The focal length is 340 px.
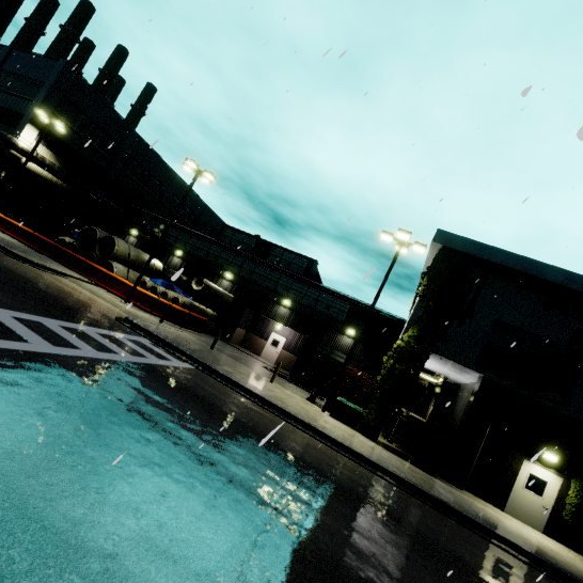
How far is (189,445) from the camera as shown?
6653 mm

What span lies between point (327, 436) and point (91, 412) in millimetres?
8462

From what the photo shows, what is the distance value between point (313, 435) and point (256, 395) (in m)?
2.69

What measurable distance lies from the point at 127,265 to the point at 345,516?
25.9 metres

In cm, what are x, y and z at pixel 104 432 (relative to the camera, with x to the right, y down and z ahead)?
(-309, 236, 561)

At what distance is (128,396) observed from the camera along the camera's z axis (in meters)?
7.61

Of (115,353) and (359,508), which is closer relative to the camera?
(359,508)

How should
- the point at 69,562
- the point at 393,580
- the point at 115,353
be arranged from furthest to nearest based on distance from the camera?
the point at 115,353
the point at 393,580
the point at 69,562

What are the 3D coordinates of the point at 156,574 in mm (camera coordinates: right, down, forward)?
(-1372, 2899, 3396)

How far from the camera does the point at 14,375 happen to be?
6.07 meters

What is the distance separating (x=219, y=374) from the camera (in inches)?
550

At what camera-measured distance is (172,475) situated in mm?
5324

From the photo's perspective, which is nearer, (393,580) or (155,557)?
(155,557)

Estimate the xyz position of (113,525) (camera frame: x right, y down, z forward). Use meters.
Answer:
(-1.99, 2.64, 3.77)

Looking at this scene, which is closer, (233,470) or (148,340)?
(233,470)

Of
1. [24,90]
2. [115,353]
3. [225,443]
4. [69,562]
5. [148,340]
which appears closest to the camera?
[69,562]

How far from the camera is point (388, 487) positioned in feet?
34.3

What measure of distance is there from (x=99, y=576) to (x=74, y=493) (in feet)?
3.88

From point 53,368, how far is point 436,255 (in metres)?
16.2

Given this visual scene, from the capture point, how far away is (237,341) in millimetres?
30599

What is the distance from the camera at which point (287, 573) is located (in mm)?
4343

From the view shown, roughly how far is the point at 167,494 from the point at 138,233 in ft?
113

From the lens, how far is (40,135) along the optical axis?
29925 mm
